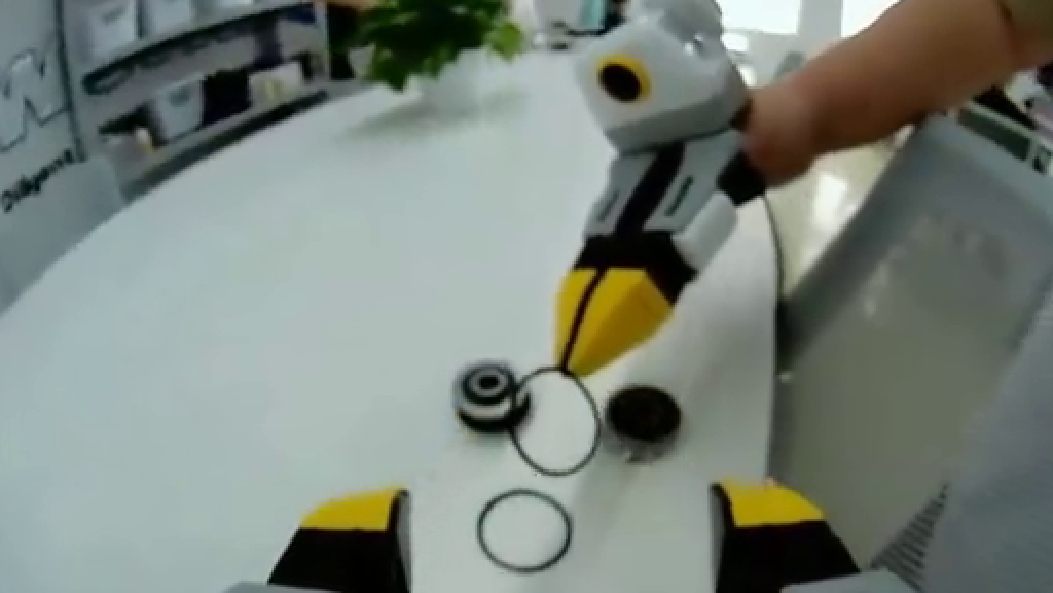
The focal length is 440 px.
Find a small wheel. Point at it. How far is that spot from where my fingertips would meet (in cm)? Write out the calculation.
Where the fingertips would meet: at (563, 491), depth ≈ 11.6 cm
Small wheel: at (492, 404), depth ≈ 22.3 cm
Ahead = object depth − fingertip depth = 22.3 − 11.6 = 10.7 cm
Right of the fingertips ≈ -3.4 cm
Down from the fingertips ≈ 0.3 cm
Straight-line distance = √(ahead² + right² + down²) = √(10.7² + (-3.4)² + 0.3²) = 11.2 cm
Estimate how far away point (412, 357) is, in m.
0.278
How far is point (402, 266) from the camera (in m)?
0.368
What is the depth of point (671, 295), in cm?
17.6
